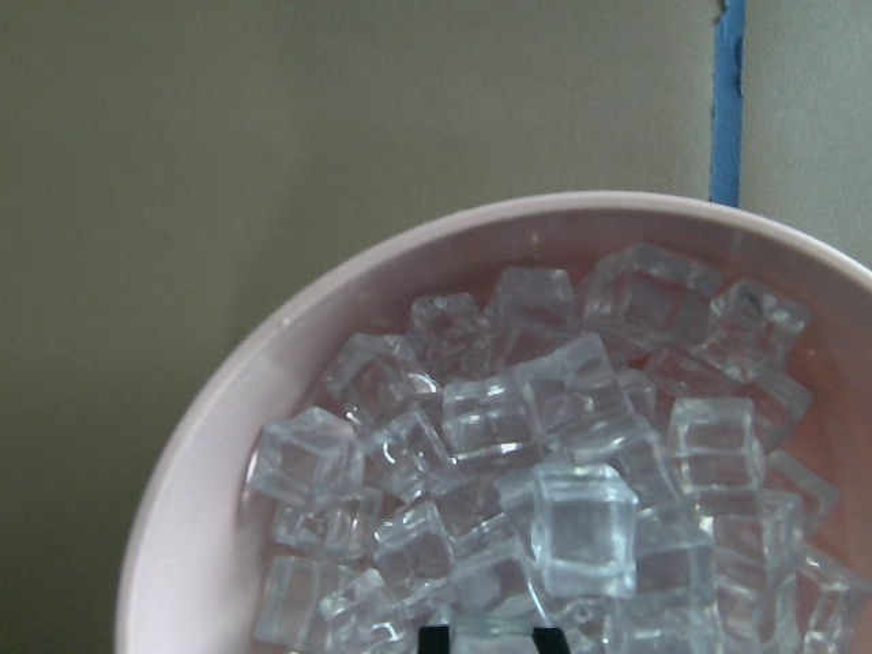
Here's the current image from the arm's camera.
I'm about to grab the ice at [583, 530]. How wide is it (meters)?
roughly 0.025m

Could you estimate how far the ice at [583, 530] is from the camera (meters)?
roughly 0.145m

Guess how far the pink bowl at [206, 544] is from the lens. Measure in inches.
roughly 6.3in

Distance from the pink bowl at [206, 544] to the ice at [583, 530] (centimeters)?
roughly 9.4cm

